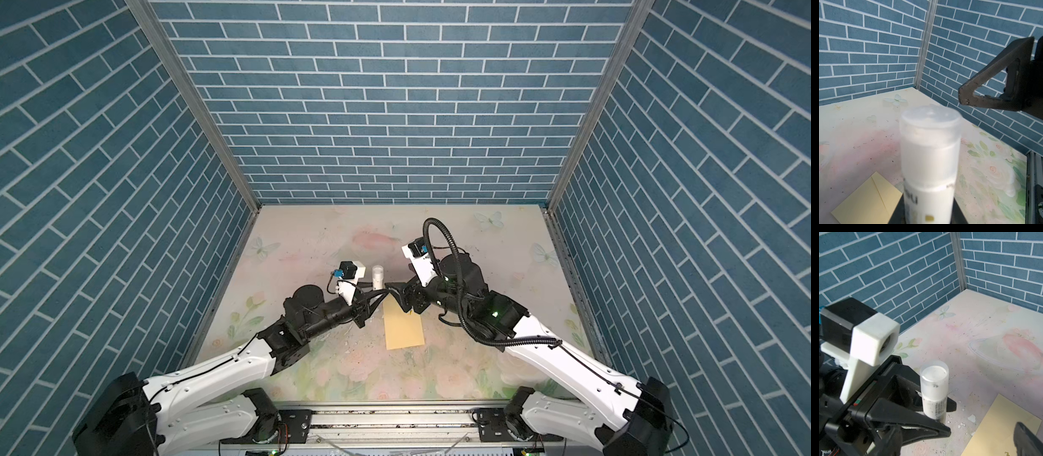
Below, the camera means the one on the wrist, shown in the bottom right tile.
Query: How far does the camera sit from the white glue stick near (935, 390)?
Result: 4.7 in
Query: closer to camera: the point at (1001, 343) or the point at (942, 331)?
Result: the point at (1001, 343)
Query: Distance of the point at (898, 313) from camera < 60 in?
Result: yes
Query: Give me the depth of the point at (1012, 363).
Result: 15.9 in
Query: Estimate how far from the lens the point at (981, 285) is.
Result: 28.9 in
Query: Say how far the point at (898, 313) is from the white glue stick near (935, 390).
Result: 25.3 in
Query: Depth comparison between the point at (953, 360) and the point at (937, 336): which is farther?
Result: the point at (937, 336)
Query: What distance is there between the point at (953, 360) and the point at (981, 285)?
Result: 18.3 in
